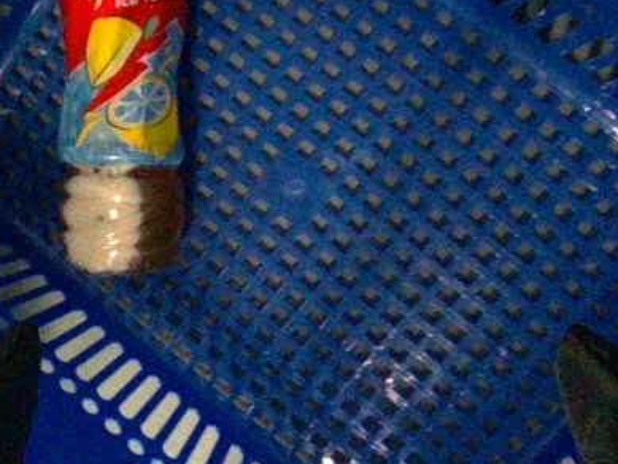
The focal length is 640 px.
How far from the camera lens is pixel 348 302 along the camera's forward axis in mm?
357

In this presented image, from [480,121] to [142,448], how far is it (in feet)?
0.786

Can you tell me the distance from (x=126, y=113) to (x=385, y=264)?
0.523 feet

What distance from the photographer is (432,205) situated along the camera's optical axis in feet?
1.139

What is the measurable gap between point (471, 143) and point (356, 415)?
6.35 inches

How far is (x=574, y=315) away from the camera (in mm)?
346

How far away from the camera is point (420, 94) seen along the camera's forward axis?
342 millimetres

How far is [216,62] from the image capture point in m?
0.352

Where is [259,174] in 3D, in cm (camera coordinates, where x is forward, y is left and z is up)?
(35.5, 2.8, 3.3)

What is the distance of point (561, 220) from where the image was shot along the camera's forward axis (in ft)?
1.124

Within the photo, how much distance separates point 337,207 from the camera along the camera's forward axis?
352 millimetres

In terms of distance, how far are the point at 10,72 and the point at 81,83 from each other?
0.323ft

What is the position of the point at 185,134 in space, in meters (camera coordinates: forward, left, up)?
(0.357, 0.071, 0.056)

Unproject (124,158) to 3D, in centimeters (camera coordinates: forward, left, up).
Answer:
(30.3, 9.1, 3.6)

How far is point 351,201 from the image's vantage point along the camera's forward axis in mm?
351

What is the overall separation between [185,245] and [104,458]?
0.125 metres

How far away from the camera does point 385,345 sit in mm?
358

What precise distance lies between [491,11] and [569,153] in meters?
0.083
